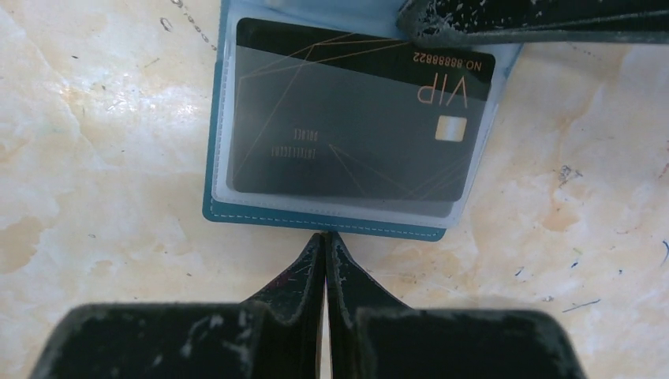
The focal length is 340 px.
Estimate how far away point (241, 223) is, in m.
0.141
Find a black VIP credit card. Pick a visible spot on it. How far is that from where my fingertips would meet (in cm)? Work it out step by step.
Where the fingertips would meet: pixel (325, 239), depth ≈ 14.9 cm
Black VIP credit card: pixel (358, 106), depth ≈ 11.2 cm
Ahead = object depth - fingertip depth = 11.2 - 14.9 = -3.7 cm
Right of the fingertips ≈ 1.2 cm
Down from the fingertips ≈ -4.9 cm
Distance = sqrt(ahead^2 + right^2 + down^2) = sqrt((-3.7)^2 + 1.2^2 + (-4.9)^2) = 6.3 cm
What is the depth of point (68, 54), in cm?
10.4
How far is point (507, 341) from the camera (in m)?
0.031
